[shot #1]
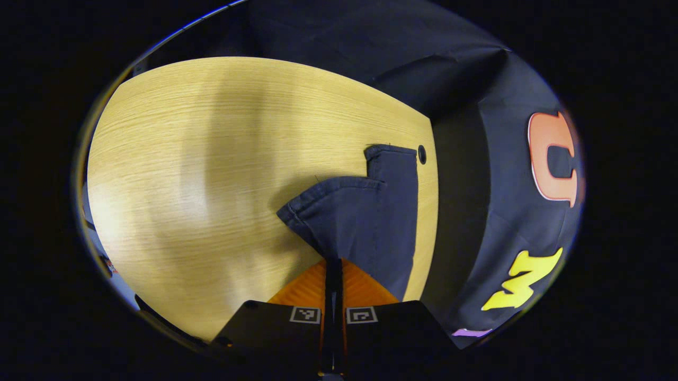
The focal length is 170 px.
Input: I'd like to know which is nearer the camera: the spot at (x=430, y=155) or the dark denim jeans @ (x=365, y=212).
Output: The dark denim jeans @ (x=365, y=212)
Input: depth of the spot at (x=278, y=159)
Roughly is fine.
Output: 17 cm
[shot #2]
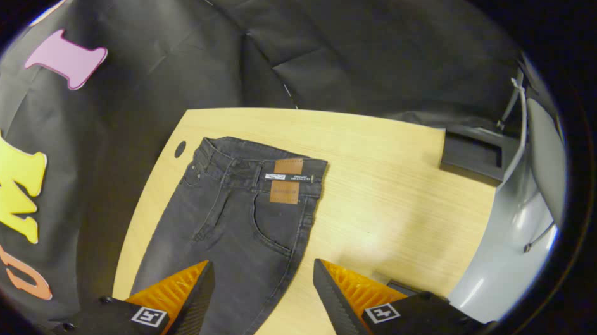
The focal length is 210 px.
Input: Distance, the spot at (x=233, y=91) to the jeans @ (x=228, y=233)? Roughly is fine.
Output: 60 cm
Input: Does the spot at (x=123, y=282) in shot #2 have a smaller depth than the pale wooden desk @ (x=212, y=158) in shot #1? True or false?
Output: False
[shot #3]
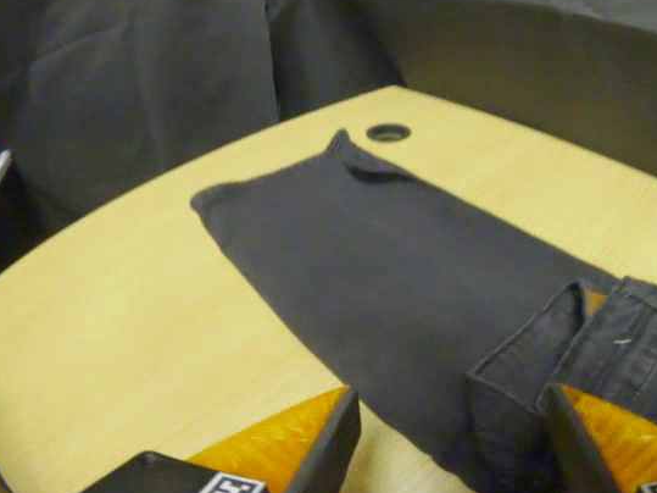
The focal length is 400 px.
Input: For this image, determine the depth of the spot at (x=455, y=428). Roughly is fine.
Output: 17 cm
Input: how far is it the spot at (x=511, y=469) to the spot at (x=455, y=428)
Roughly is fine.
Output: 4 cm
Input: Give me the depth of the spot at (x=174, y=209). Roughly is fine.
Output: 39 cm
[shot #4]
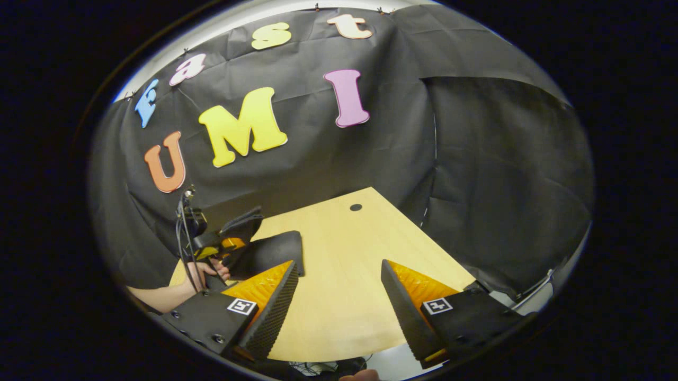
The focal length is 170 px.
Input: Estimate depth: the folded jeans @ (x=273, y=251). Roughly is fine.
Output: 53 cm
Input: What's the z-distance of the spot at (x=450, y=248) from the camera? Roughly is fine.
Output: 90 cm
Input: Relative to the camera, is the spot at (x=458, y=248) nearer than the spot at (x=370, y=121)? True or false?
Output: False
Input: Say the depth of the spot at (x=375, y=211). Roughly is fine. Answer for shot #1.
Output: 28 cm
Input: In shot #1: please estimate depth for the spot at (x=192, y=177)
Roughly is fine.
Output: 11 cm
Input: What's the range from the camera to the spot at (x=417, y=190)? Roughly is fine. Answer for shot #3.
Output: 34 cm
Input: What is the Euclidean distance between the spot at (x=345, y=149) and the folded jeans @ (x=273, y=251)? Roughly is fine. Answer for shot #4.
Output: 58 cm
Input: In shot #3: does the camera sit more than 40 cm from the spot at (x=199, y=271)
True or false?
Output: False
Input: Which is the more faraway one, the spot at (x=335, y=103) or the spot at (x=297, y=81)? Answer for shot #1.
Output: The spot at (x=335, y=103)
